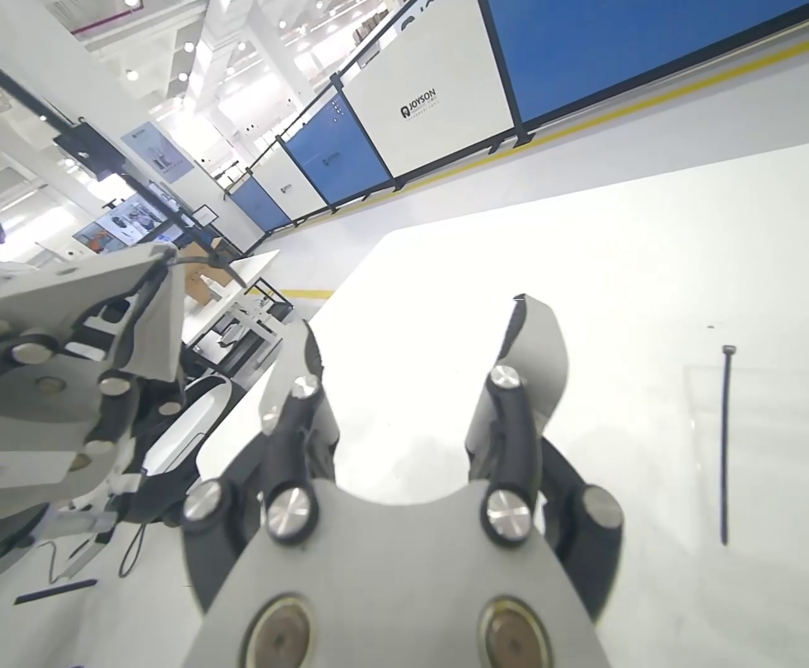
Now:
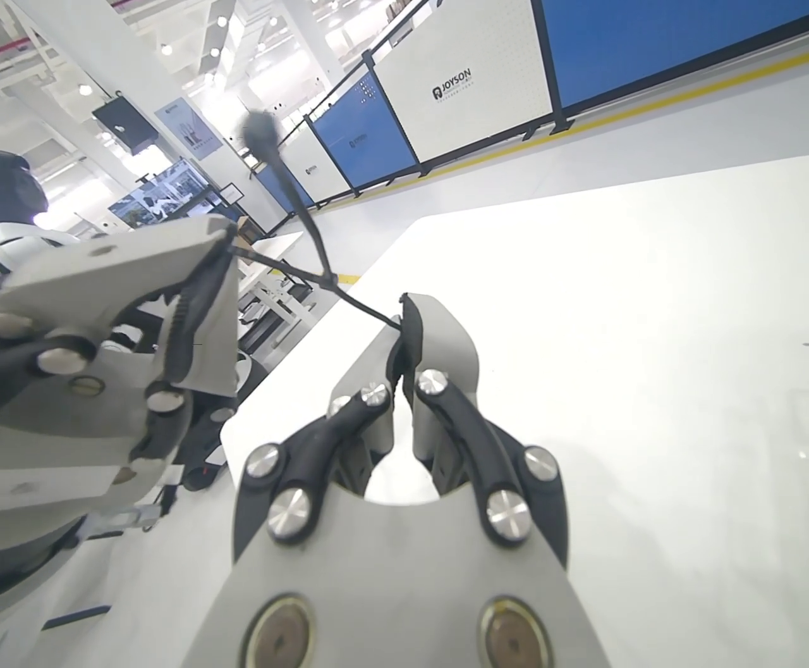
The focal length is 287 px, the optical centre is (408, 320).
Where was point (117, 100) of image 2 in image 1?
[80, 127]
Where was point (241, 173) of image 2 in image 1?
[215, 194]
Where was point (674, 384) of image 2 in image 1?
[611, 370]
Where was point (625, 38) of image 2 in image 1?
[574, 58]
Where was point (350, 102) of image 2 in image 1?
[322, 121]
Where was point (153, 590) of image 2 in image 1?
[134, 638]
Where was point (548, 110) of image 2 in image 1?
[510, 125]
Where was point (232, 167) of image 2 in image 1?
[204, 189]
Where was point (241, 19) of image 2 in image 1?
[208, 45]
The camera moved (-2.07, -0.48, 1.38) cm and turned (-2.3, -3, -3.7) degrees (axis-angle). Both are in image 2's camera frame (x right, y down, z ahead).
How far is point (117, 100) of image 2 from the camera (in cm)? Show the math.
In image 1: (80, 127)
Lens distortion: too large to triangulate
Depth: about 351.3 cm
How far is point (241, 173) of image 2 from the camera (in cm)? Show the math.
In image 1: (215, 194)
Lens distortion: small
With the camera's turn undone = (215, 194) rotated by (2.3, 3, 3.7) degrees = (241, 173)
Shift in x = 241 - 241 = 0 px, too small to triangulate
Depth: about 415.8 cm
